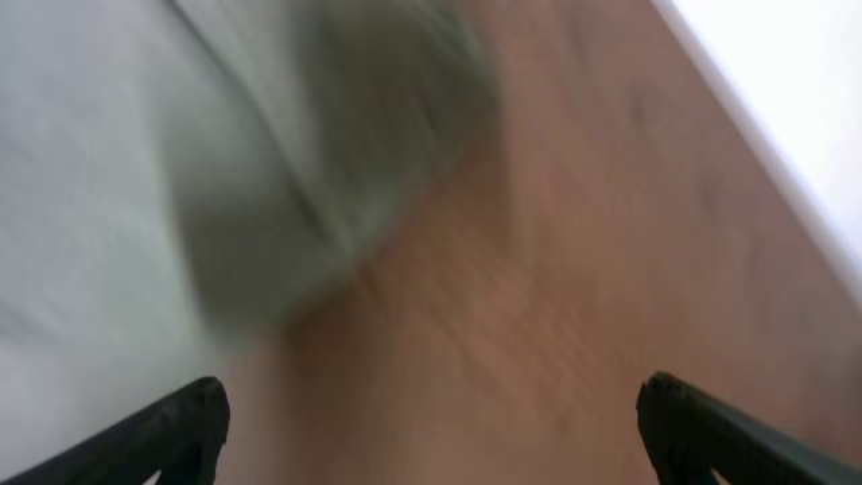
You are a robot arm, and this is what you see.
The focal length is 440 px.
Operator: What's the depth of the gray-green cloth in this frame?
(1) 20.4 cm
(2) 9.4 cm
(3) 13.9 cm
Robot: 1
